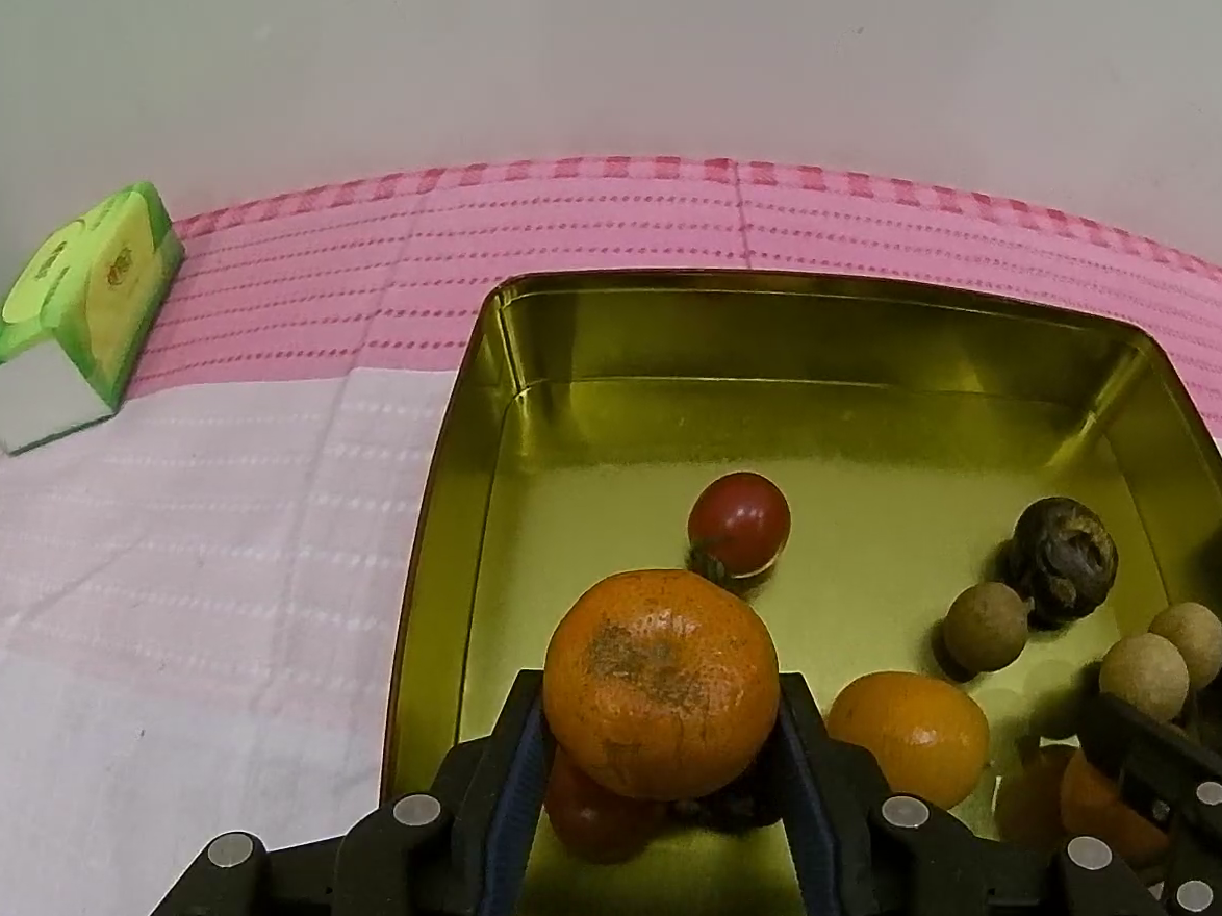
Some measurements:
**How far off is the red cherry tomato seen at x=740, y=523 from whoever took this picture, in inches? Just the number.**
6.5

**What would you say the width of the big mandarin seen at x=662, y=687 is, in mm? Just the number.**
39

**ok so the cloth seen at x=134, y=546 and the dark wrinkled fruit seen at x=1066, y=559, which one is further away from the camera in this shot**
cloth

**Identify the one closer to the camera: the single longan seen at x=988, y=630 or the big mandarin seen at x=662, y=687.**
big mandarin

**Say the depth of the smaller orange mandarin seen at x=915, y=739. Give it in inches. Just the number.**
4.9

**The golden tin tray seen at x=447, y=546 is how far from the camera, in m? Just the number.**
0.150

